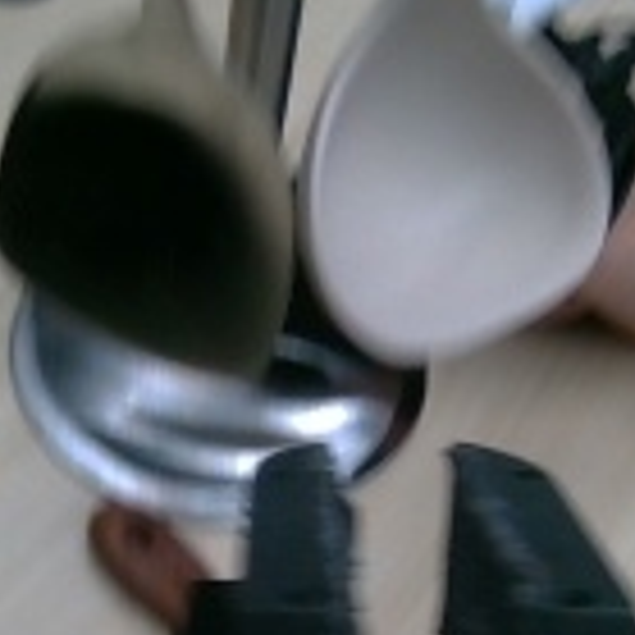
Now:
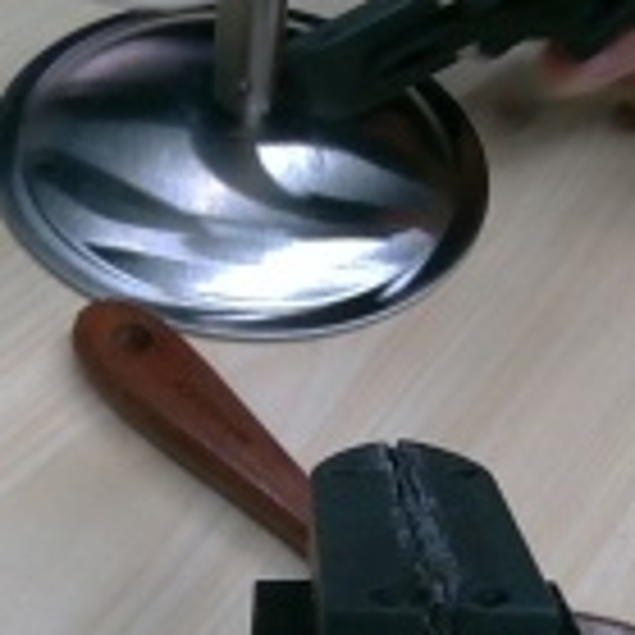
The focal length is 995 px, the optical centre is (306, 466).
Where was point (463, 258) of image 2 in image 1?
[404, 446]
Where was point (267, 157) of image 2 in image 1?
hidden
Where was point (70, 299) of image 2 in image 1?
[82, 495]
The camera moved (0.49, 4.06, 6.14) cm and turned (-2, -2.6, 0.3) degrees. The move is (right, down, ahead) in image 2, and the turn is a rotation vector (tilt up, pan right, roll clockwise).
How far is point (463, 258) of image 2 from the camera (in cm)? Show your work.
Match in image 1: (404, 446)
Lens distortion: small
Corrected for the turn = (404, 446) rotated by (2, 2.6, -0.3) degrees = (450, 410)
Parallax in y = 410 - 258 = 152 px
Pixels from centre = 410 - 466 = -56 px
Depth = (focal length * move down - pixels from centre * move ahead) / parallax = (995 * 4.06 - (-56) * 6.14) / 152 = (4039.7 - (-343.84)) / 152 = 4383.54 / 152 = 28.8 cm
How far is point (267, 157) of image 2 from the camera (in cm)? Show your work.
Match in image 1: hidden, so can't triangulate
Depth by eye ~ 28.7 cm
